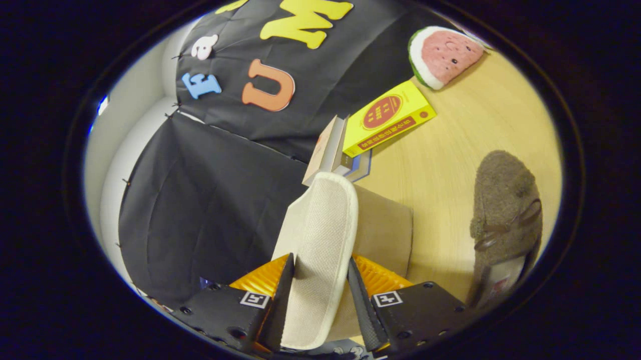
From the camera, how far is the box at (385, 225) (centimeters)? 18.5 cm
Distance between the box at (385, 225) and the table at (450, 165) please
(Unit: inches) 6.4 in
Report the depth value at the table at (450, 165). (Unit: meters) 0.204 m
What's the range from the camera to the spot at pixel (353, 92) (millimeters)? 605 mm
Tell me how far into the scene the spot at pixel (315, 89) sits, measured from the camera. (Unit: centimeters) 63.1 cm
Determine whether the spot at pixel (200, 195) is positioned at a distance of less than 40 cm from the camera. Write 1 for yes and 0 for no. 0
